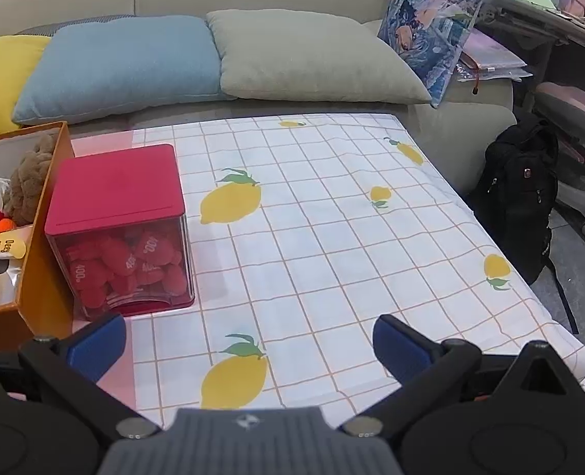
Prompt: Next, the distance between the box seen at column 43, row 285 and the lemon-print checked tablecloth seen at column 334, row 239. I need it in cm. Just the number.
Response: 31.5

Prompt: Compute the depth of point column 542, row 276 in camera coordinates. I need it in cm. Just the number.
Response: 99.9

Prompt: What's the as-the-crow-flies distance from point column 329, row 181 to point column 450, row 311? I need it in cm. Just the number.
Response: 25.2

